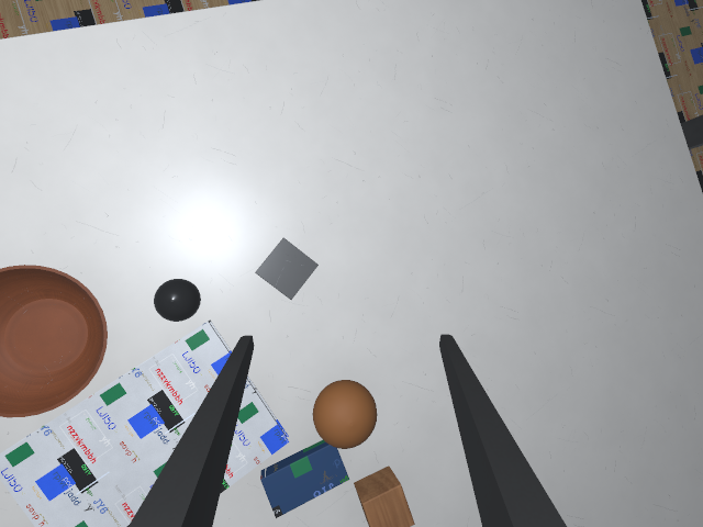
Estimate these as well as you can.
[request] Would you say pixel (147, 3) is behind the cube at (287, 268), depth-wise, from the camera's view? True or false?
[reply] True.
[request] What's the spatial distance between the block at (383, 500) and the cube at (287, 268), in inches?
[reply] Roughly 10 in in a straight line.
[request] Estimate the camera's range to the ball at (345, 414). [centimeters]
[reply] That's 36 cm.
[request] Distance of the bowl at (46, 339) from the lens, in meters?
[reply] Maybe 0.37 m.
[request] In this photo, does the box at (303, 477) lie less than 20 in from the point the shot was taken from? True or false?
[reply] True.
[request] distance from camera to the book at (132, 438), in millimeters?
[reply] It's about 365 mm away.
